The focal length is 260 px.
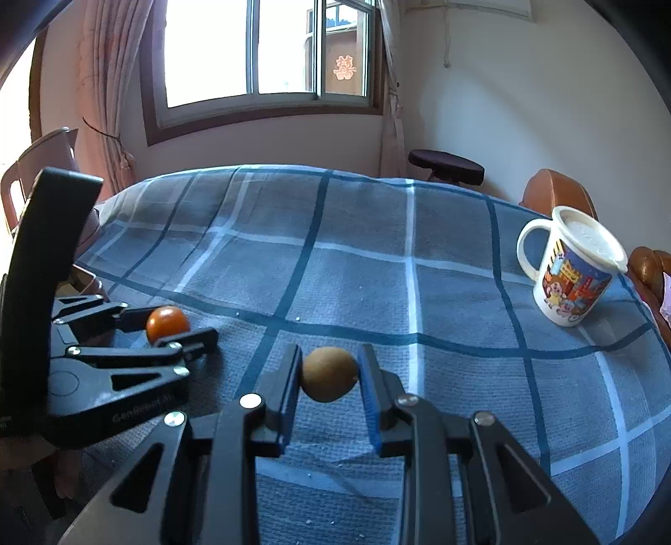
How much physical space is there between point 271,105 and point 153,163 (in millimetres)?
740

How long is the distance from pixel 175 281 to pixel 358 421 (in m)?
0.21

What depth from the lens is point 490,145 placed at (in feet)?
5.28

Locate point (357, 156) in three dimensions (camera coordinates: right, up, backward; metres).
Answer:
(0.249, 1.071, -1.898)

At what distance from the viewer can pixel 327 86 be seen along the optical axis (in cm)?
146.1

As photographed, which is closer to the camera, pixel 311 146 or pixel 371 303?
pixel 371 303

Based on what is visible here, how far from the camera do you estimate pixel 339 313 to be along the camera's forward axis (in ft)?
0.65

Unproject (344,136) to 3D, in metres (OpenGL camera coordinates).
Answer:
(0.127, 1.126, -1.682)

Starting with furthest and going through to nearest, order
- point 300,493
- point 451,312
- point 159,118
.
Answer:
point 159,118 → point 451,312 → point 300,493

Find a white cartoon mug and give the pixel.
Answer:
(575, 268)

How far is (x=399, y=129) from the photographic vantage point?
1.91 metres

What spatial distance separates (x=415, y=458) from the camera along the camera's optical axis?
52 millimetres

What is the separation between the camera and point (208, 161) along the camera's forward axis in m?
1.07

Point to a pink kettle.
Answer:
(53, 152)

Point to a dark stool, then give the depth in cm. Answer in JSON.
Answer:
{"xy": [447, 166], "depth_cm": 154.9}

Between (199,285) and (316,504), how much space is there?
19.9cm

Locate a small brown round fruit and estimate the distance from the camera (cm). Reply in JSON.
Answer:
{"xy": [329, 374], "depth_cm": 10.1}

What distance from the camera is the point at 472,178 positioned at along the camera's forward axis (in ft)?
5.05

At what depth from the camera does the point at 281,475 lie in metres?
0.11

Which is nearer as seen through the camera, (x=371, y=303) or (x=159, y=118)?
(x=371, y=303)

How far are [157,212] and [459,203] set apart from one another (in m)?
0.41
